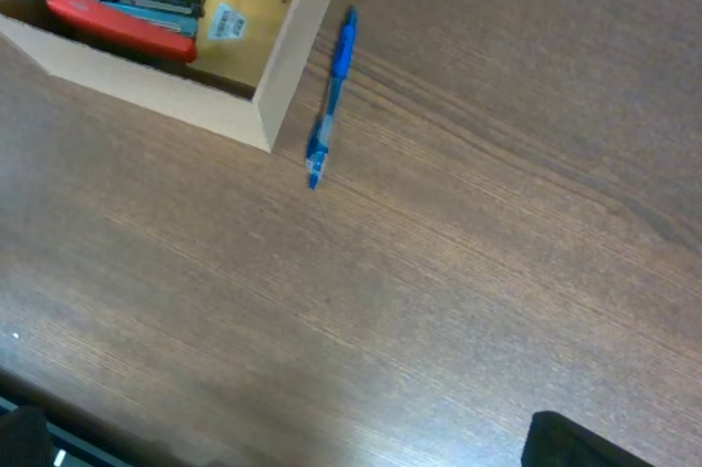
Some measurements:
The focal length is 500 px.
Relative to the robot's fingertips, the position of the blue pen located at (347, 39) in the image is higher.
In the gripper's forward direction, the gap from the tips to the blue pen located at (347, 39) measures 13.6 in.
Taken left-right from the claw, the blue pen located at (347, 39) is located 1.6 in to the right.
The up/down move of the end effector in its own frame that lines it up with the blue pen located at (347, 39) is 2.4 in up.
